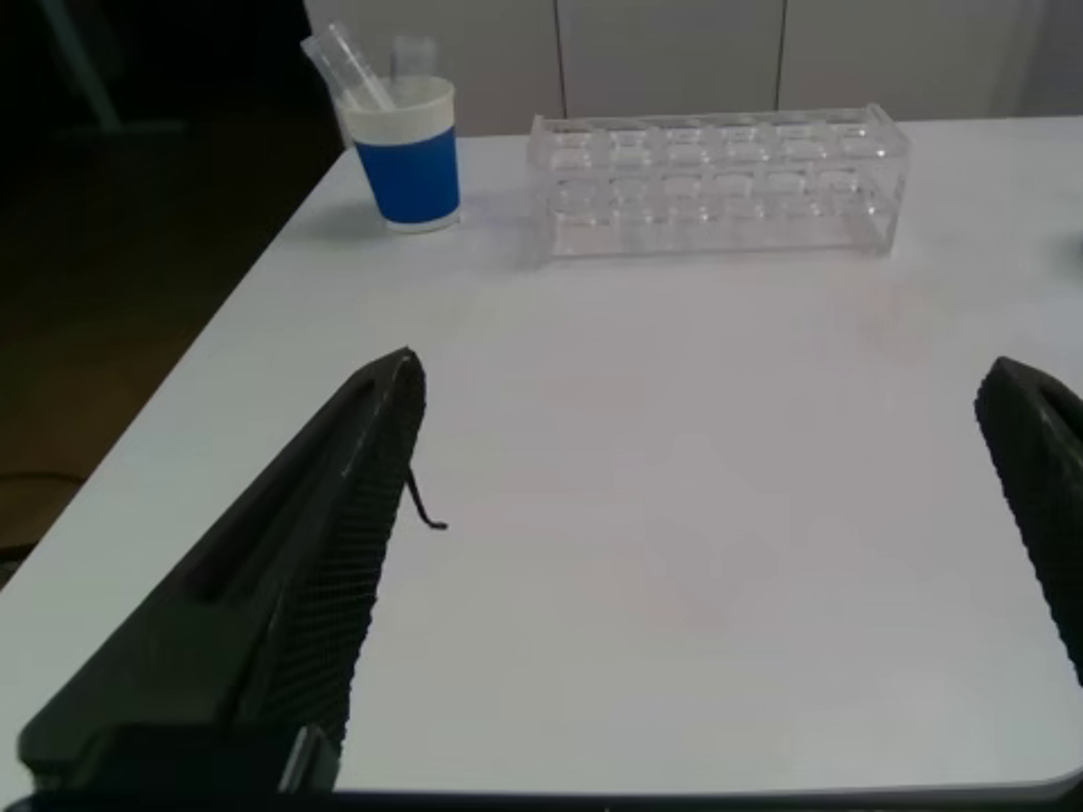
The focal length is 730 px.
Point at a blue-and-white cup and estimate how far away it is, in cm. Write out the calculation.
Location: (402, 136)
Opposite edges: (394, 82), (404, 231)
Size in the image = sqrt((404 - 394)^2 + (231 - 82)^2) = 149 px
Actual size: about 10.4 cm
Distance from the camera = focal length * actual size / size in the image = 730 * 10.4 / 149 = 51.0 cm
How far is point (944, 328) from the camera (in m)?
0.419
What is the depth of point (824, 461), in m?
0.342
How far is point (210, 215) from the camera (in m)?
2.345
